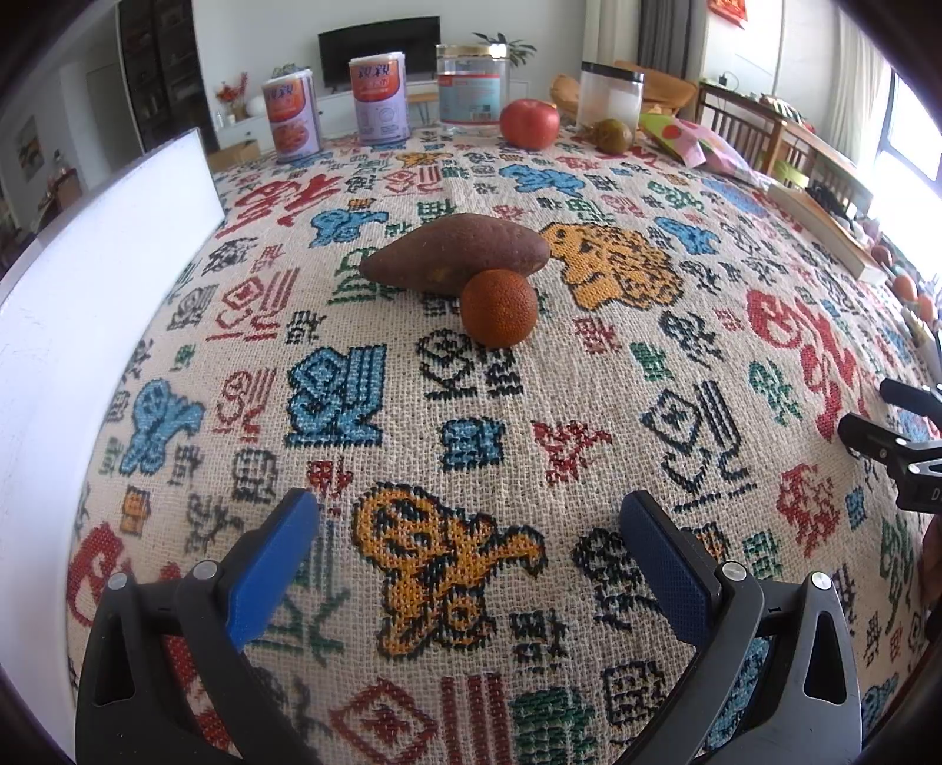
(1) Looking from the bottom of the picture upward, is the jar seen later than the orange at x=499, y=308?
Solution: yes
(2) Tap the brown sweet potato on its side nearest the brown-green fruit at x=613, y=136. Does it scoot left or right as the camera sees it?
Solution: left
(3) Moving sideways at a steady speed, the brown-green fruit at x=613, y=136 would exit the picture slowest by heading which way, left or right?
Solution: left
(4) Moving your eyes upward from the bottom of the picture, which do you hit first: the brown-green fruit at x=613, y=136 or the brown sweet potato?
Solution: the brown sweet potato
